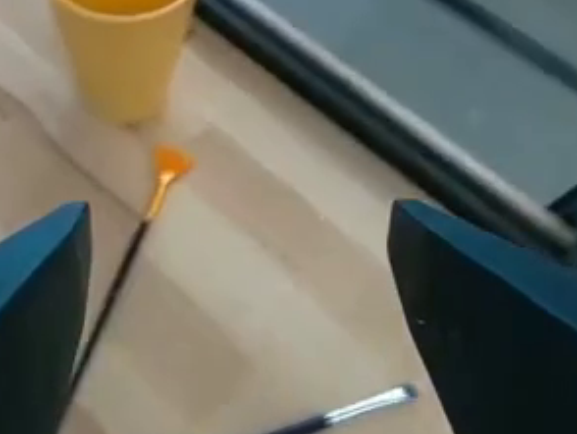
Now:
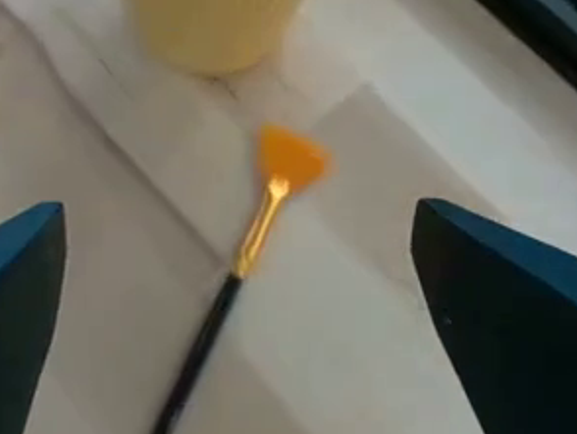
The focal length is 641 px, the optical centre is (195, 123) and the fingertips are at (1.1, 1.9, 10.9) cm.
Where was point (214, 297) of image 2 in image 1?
[134, 232]
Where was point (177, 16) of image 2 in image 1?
[108, 87]
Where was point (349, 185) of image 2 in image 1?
[206, 173]
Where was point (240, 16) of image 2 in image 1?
[138, 84]
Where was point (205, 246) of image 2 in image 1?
[128, 208]
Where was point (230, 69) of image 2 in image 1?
[139, 118]
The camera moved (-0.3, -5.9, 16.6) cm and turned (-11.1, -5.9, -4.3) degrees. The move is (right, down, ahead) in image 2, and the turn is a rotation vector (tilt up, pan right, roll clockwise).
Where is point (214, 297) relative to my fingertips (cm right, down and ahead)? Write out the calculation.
Match in image 1: (134, 232)
Lens distortion: small
Without the rotation = (134, 232) rotated by (11.1, 5.9, 4.3) degrees = (197, 104)
Parallax in y = 104 - 297 = -193 px
Pixels from centre = 104 - 123 = -19 px
Depth = (focal length * move down - pixels from centre * move ahead) / parallax = (641 * (-5.9) - (-19) * 16.6) / (-193) = (-3781.9 - (-315.4)) / (-193) = -3466.5 / (-193) = 18.0 cm
Right of the camera = (x - centre x) * depth / focal length = (214 - 195) * 18.0 / 641 = 0.5 cm
Down from the camera = (y - centre y) * depth / focal length = (297 - 123) * 18.0 / 641 = 4.9 cm
Offset = (right, down, depth) - fingertips = (0.5, 4.9, 18.0) - (1.1, 1.9, 10.9) = (-0.6, 3.0, 7.1) cm
Is that point where the fingertips would close? no
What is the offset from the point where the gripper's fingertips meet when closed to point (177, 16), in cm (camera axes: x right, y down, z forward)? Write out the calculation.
Match in image 1: (108, 87)
Lens distortion: small
Without the rotation = (108, 87) rotated by (11.1, 5.9, 4.3) degrees = (181, -44)
Parallax in y = -44 - 16 = -60 px
Pixels from centre = -44 - 123 = -167 px
Depth = (focal length * move down - pixels from centre * move ahead) / parallax = (641 * (-5.9) - (-167) * 16.6) / (-60) = (-3781.9 - (-2772.2)) / (-60) = -1009.7 / (-60) = 16.8 cm
Right of the camera = (x - centre x) * depth / focal length = (177 - 195) * 16.8 / 641 = -0.5 cm
Down from the camera = (y - centre y) * depth / focal length = (16 - 123) * 16.8 / 641 = -2.8 cm
Offset = (right, down, depth) - fingertips = (-0.5, -2.8, 16.8) - (1.1, 1.9, 10.9) = (-1.6, -4.7, 5.9) cm
Is that point where the fingertips would close? no
